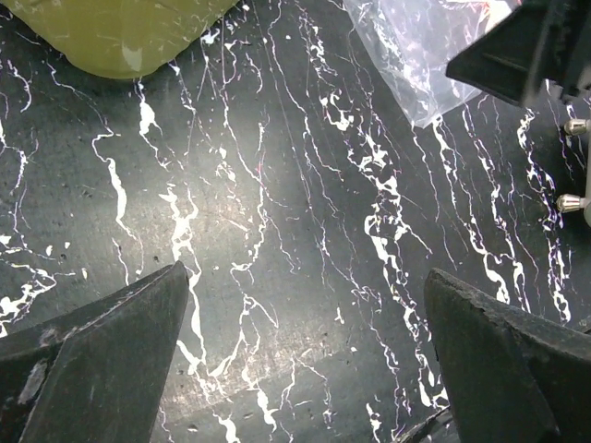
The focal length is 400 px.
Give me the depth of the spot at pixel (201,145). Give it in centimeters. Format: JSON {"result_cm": 35.1}
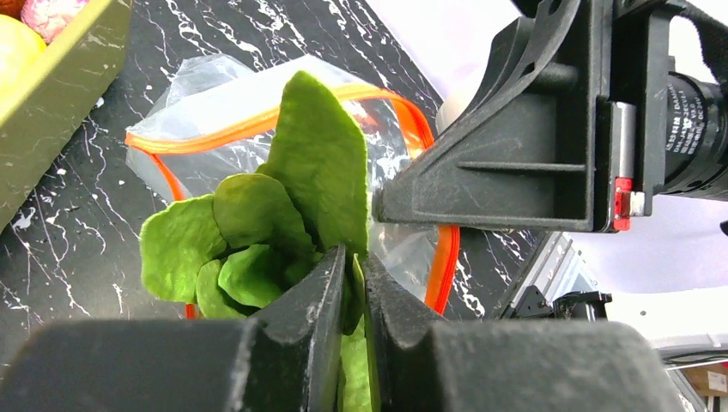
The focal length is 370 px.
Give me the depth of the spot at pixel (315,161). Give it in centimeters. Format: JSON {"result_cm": 12.6}
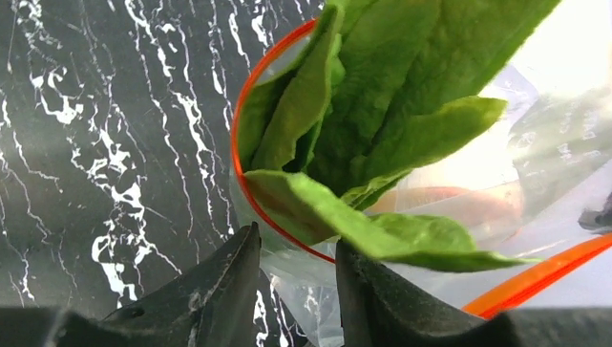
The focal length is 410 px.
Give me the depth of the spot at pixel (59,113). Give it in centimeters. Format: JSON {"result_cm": 31.7}
